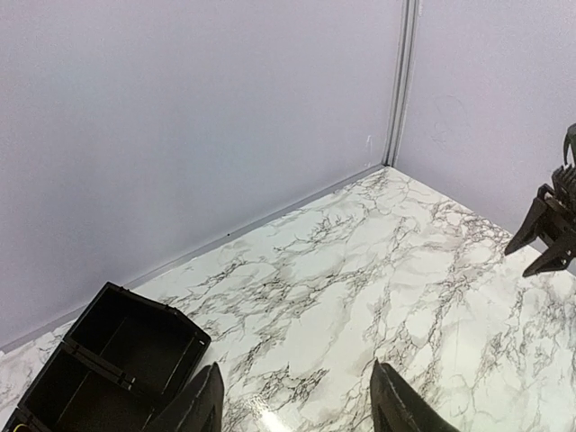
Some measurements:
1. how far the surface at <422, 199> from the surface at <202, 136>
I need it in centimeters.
54.0
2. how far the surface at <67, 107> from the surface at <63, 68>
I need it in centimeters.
5.5
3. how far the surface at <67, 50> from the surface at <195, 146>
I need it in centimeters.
26.2
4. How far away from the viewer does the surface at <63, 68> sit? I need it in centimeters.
28.7
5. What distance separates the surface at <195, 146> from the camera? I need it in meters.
0.483
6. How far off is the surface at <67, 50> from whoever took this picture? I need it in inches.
11.0
